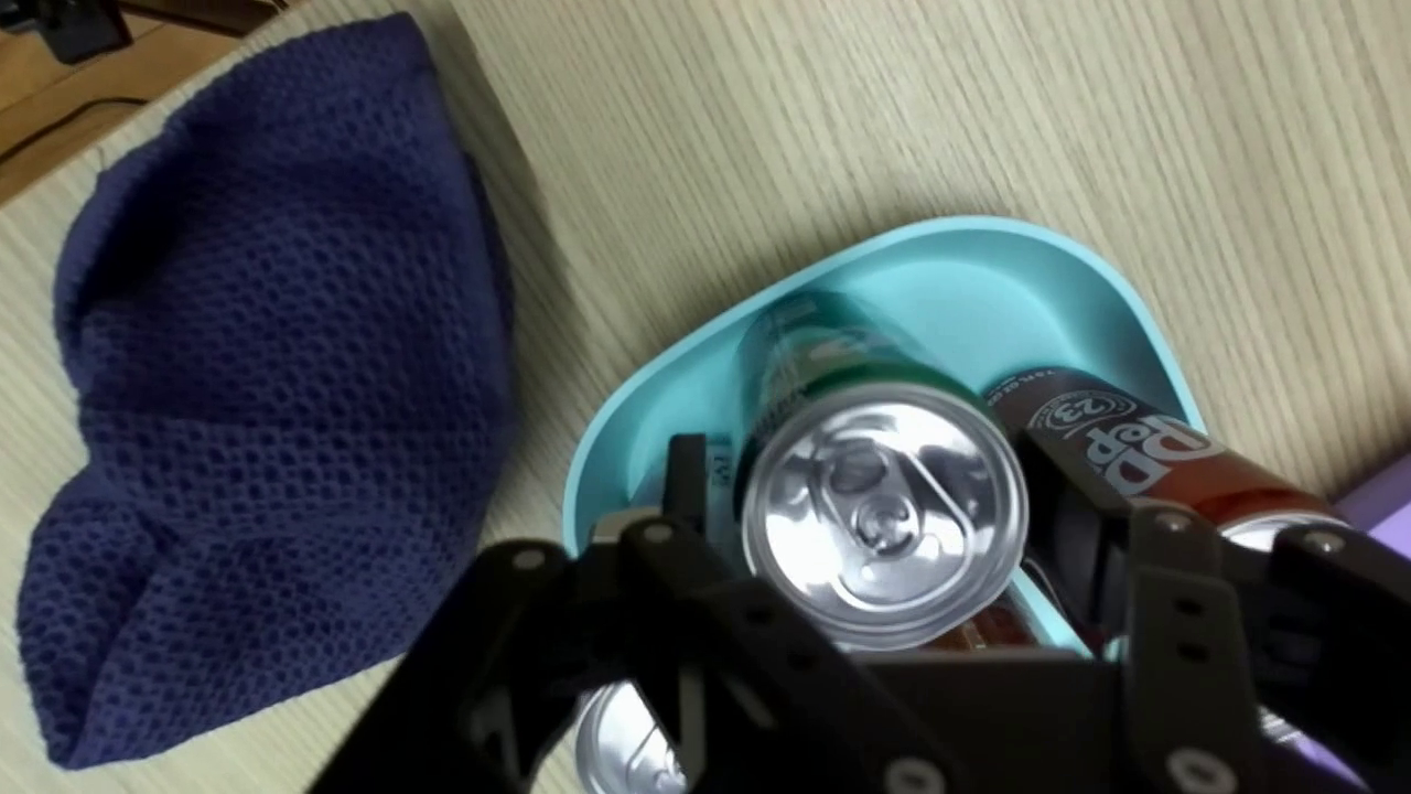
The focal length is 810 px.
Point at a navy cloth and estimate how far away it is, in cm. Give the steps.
Location: (293, 387)
Endpoints: (175, 112), (319, 689)
Span in the image = sqrt((319 - 175)^2 + (689 - 112)^2) = 595 px
Actual span ≈ 15.2 cm
Depth = focal length * actual span / span in the image = 810 * 15.2 / 595 = 20.7 cm
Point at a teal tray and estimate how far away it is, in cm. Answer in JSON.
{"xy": [991, 298], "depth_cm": 25.4}
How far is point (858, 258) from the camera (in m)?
0.236
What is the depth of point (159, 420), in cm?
17.7
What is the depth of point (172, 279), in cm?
19.1
